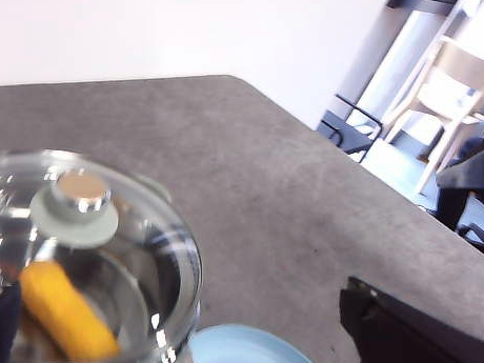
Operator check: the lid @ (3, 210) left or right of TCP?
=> Hmm, left.
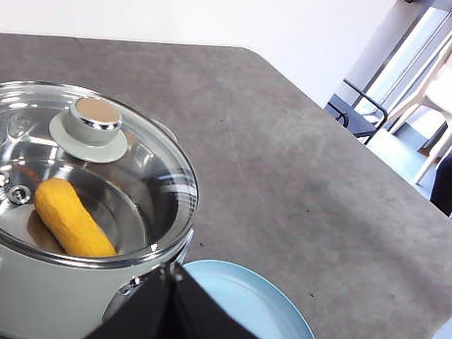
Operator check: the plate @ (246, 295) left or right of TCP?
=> Hmm, right.
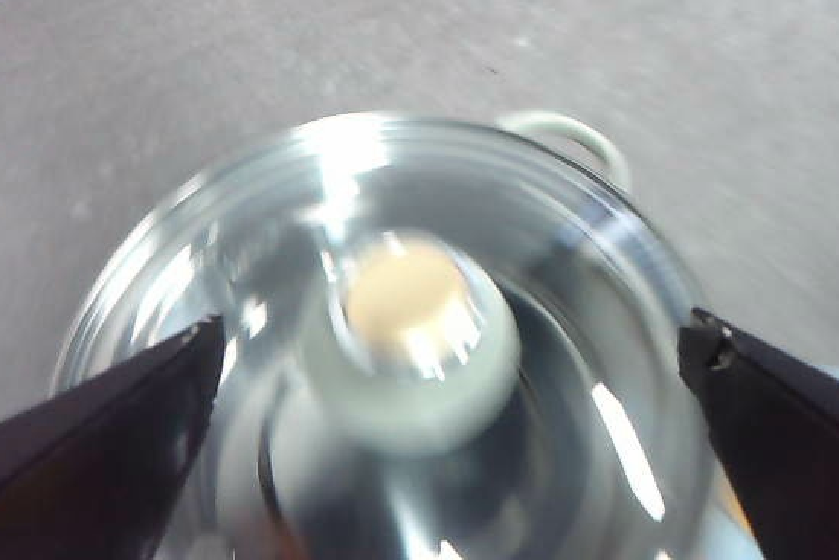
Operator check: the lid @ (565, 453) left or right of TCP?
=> Hmm, right.
